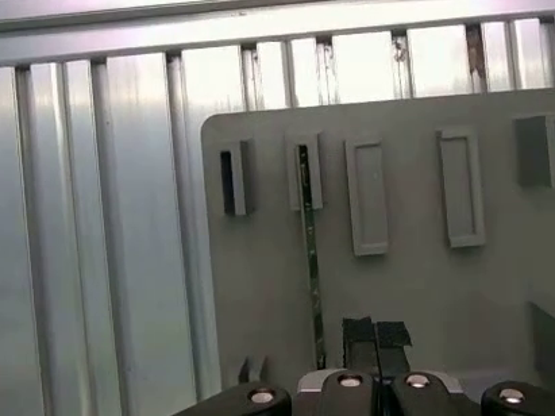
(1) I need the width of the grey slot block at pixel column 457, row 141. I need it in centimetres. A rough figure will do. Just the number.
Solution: 2
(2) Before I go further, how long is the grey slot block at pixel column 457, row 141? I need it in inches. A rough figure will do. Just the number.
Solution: 2
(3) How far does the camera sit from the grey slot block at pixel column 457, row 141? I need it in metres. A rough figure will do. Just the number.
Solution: 0.27
